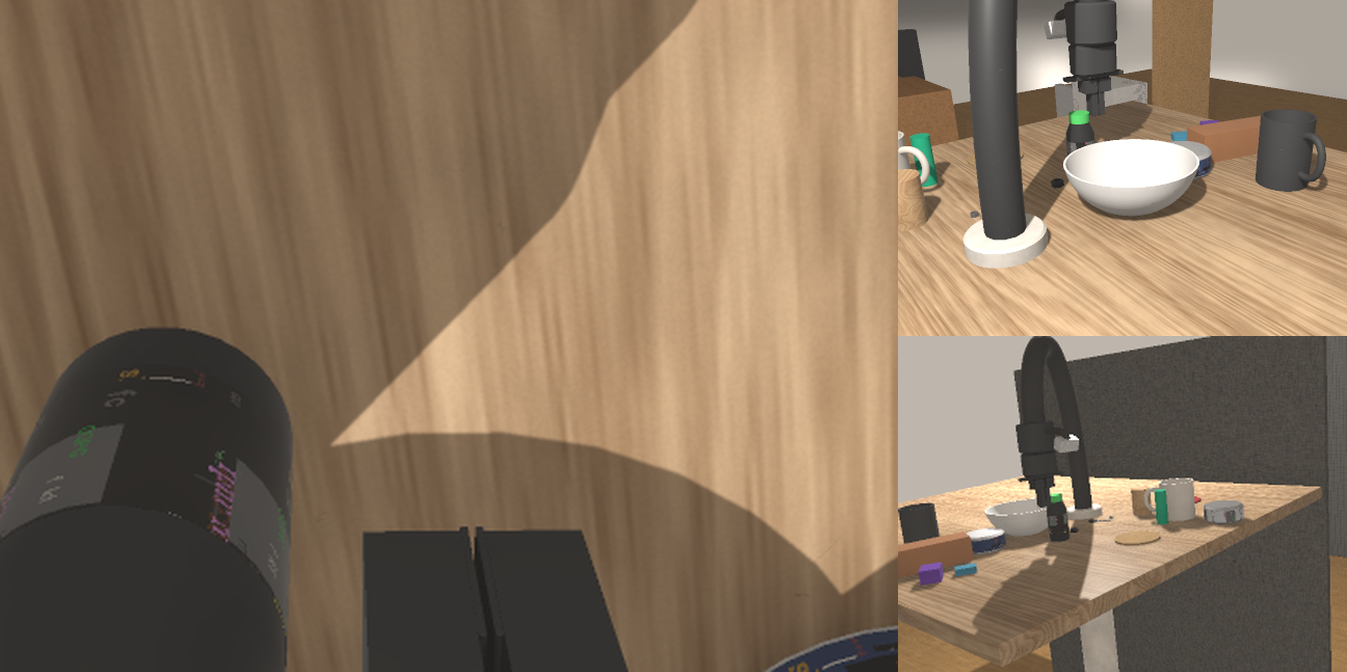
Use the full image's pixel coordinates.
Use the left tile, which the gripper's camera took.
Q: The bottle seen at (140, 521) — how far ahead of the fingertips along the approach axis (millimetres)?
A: 21 millimetres along the approach axis.
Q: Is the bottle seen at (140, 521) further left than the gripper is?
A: yes
